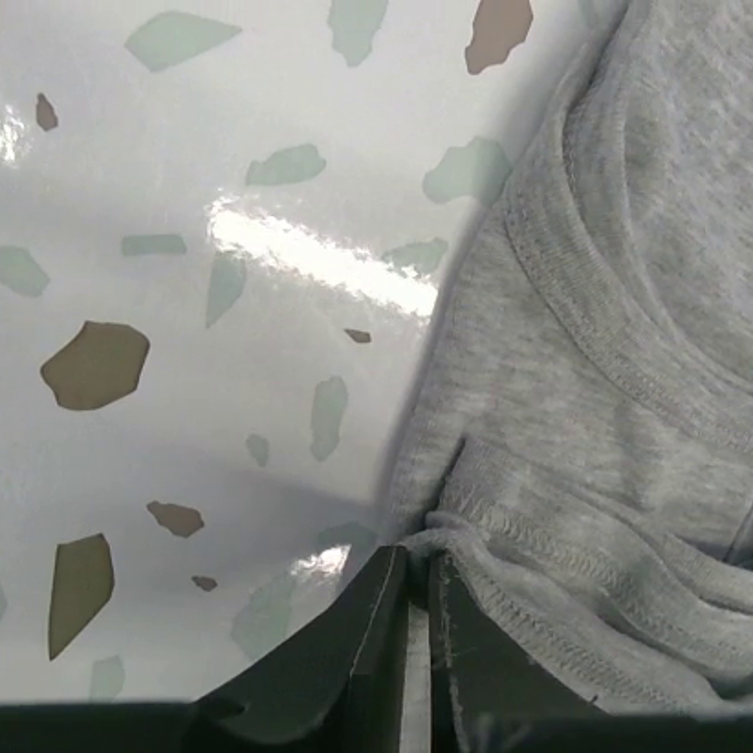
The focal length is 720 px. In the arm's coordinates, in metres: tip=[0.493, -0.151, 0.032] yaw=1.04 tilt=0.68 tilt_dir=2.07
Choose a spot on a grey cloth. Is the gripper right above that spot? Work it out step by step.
Grey cloth: at (728, 380)
Going straight down, the gripper lands at: (412, 557)
Error right in the picture ~ 0.084 m
Error up in the picture ~ 0.032 m
Picture right, in the arm's axes = (cos(yaw), sin(yaw)) = (cos(1.04), sin(1.04)) = (0.506, 0.862)
Picture up, in the arm's axes = (-sin(yaw), cos(yaw)) = (-0.862, 0.506)
Move = error right * picture right + error up * picture up = 0.084 * (0.506, 0.862) + 0.032 * (-0.862, 0.506) = (0.015, 0.089) m
New position = tip + move = (0.493, -0.151) + (0.015, 0.089) = (0.508, -0.062) m
Length of the move = sqrt(0.015**2 + 0.089**2) = 0.090 m
Lined up (within 0.02 m)? 0.090 >= 0.02, so no
